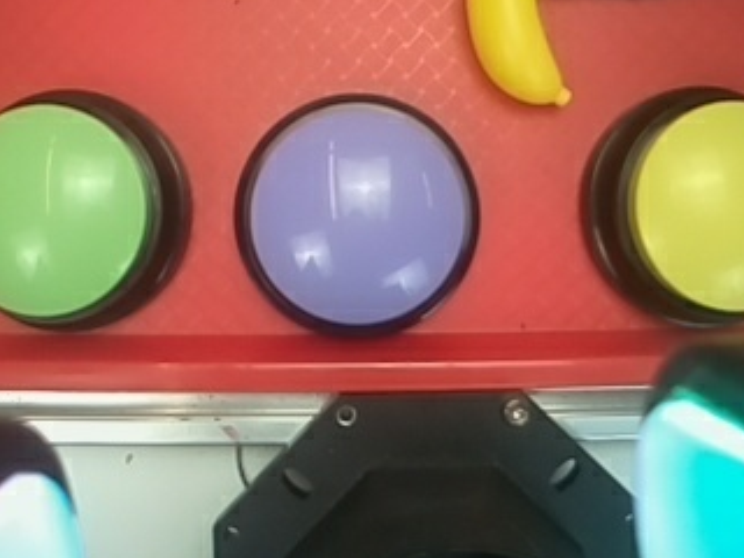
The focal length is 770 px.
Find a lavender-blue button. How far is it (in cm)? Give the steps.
Position in the image: (356, 215)
Opposite edges: (238, 216), (475, 216)
Size in the image = 475 - 238 = 237 px
Real size ≈ 7.9 cm
Depth = focal length · real size / size in the image = 770 · 7.9 / 237 = 25.7 cm
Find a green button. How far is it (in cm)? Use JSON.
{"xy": [47, 210], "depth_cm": 24.5}
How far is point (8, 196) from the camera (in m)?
0.245
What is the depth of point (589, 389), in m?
0.275
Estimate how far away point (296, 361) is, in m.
0.266
